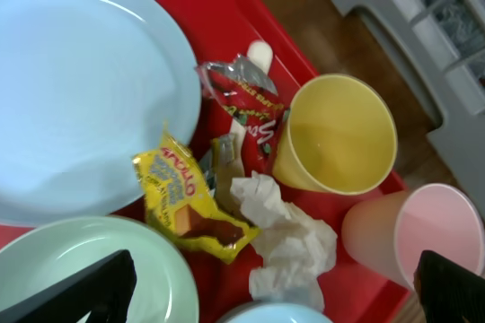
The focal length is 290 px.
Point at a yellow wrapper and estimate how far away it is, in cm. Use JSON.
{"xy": [184, 214], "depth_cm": 17.8}
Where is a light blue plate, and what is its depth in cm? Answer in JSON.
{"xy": [94, 80], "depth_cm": 21.6}
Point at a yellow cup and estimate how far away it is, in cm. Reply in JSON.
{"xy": [338, 142], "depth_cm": 23.6}
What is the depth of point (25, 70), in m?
0.203
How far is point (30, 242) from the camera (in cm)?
16.8
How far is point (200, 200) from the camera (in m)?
0.171
